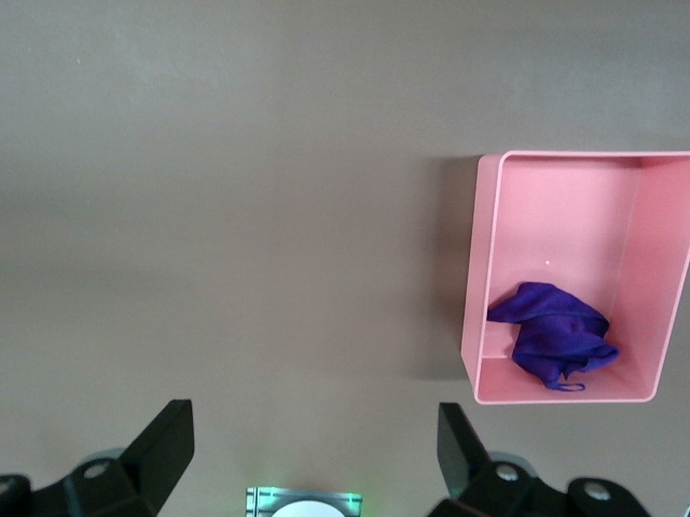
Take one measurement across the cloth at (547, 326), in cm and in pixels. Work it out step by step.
True span: about 14.2 cm
Edges: (516, 294), (590, 371)
Apparent span = sqrt((590 - 516)^2 + (371 - 294)^2) = 107 px
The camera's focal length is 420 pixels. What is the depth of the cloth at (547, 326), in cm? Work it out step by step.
Depth = focal length * true span / apparent span = 420 * 14.2 / 107 = 55.7 cm
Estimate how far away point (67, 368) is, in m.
0.627
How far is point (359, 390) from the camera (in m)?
0.651
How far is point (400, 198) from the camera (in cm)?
56.3
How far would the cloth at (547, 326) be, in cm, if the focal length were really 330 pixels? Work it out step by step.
Depth = focal length * true span / apparent span = 330 * 14.2 / 107 = 43.8 cm
